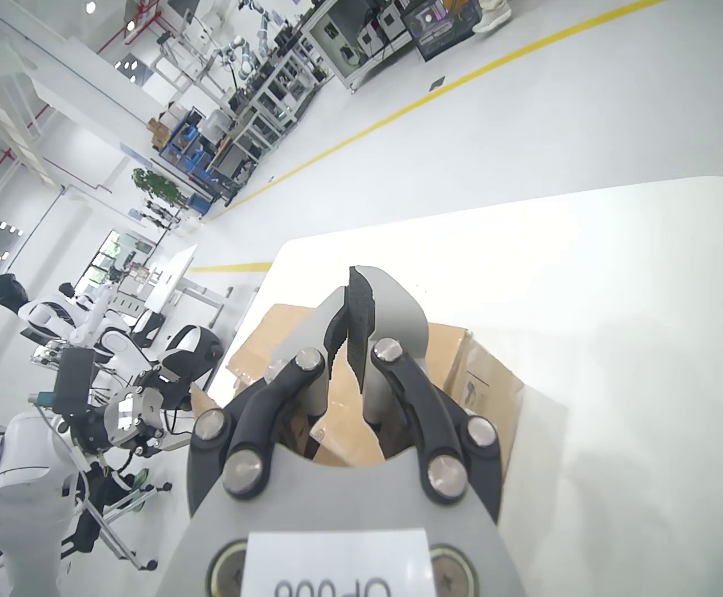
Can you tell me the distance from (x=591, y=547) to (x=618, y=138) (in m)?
1.291

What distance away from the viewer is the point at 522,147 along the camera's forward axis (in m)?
1.170

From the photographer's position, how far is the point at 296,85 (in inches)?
168.52

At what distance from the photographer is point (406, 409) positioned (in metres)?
0.072

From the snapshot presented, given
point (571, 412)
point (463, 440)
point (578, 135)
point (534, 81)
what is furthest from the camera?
point (534, 81)

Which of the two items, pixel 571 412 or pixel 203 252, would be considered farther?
pixel 203 252

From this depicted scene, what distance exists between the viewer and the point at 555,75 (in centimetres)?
121.0

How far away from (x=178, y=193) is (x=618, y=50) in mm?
6221

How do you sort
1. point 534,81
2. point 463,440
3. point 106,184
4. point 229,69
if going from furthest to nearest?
point 106,184 → point 229,69 → point 534,81 → point 463,440

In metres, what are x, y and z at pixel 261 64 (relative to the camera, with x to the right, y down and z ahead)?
(-1.376, -3.405, 3.937)

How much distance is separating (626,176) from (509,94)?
86.4cm

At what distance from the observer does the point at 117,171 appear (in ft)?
17.196

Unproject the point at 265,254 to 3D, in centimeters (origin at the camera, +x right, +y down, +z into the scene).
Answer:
(-84.4, -32.9, 263.8)

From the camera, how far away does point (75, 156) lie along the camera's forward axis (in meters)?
5.019

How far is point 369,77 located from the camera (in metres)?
3.049

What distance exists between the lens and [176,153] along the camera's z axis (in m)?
4.669

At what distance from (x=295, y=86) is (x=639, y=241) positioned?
209.64 inches

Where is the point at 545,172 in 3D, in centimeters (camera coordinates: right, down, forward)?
(78.4, -47.1, 104.1)

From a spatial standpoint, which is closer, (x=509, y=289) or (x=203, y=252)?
(x=509, y=289)

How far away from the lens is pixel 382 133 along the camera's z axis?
2.163 metres

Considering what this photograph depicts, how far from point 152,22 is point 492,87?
22.747ft

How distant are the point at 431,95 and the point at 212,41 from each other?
15.584 feet

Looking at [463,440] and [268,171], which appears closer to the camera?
[463,440]
